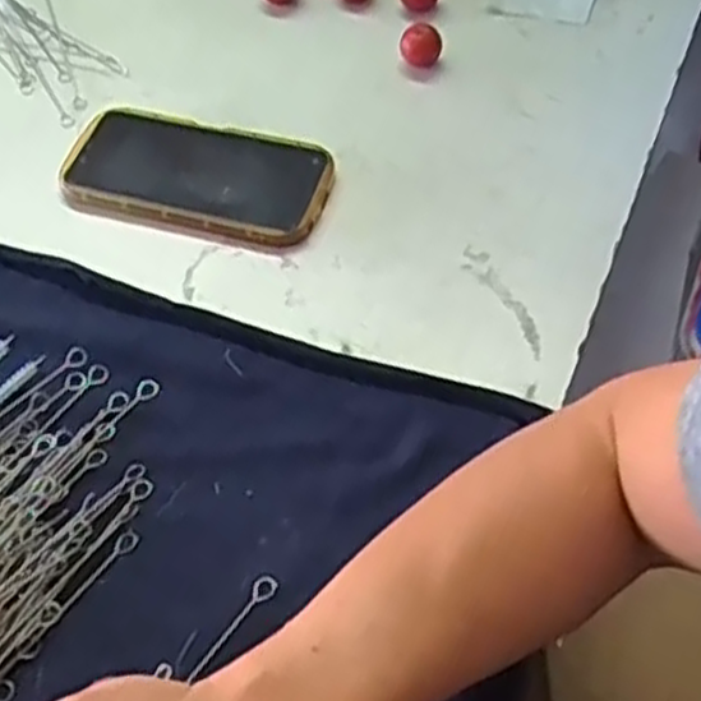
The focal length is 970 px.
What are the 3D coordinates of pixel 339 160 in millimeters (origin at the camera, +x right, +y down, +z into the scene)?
(-7, -121, 613)

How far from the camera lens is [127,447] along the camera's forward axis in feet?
1.67

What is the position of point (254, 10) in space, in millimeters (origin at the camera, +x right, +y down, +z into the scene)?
(-70, -248, 700)

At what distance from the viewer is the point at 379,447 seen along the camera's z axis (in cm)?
50.5

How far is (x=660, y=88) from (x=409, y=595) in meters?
0.44

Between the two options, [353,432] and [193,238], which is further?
[193,238]

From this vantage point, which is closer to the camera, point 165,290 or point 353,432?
point 353,432

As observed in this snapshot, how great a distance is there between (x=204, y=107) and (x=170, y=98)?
2.5cm

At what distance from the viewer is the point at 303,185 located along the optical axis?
23.60 inches

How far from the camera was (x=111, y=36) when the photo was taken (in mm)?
684

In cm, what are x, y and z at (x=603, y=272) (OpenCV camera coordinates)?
(14.5, -4.5, 56.6)

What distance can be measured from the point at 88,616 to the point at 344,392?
0.17 m

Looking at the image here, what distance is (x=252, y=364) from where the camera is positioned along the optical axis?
20.97 inches

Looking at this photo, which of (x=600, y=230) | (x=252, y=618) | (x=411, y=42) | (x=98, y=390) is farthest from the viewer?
(x=411, y=42)

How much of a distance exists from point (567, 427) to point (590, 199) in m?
0.26

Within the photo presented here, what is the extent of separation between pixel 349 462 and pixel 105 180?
244mm

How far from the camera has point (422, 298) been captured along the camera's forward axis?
0.56 meters

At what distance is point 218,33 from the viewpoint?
2.244 feet

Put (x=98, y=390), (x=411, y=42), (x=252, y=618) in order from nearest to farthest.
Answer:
(x=252, y=618) → (x=98, y=390) → (x=411, y=42)

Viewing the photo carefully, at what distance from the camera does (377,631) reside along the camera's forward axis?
330mm

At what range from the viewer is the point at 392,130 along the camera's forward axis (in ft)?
2.05

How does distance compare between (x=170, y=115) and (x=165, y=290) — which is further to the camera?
(x=170, y=115)

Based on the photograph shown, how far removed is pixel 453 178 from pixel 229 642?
0.31 metres
